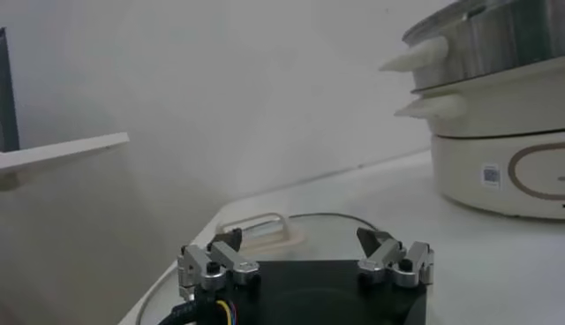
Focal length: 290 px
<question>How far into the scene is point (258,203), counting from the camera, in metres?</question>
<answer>The depth is 0.638 metres.</answer>
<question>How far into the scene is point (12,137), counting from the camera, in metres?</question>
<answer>The depth is 0.533 metres.</answer>
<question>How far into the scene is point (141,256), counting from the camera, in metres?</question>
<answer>The depth is 0.791 metres.</answer>
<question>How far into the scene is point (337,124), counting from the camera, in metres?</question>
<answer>The depth is 0.672 metres.</answer>
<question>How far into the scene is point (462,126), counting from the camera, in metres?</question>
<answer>The depth is 0.302 metres.</answer>
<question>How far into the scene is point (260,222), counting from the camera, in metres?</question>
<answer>The depth is 0.503 metres.</answer>
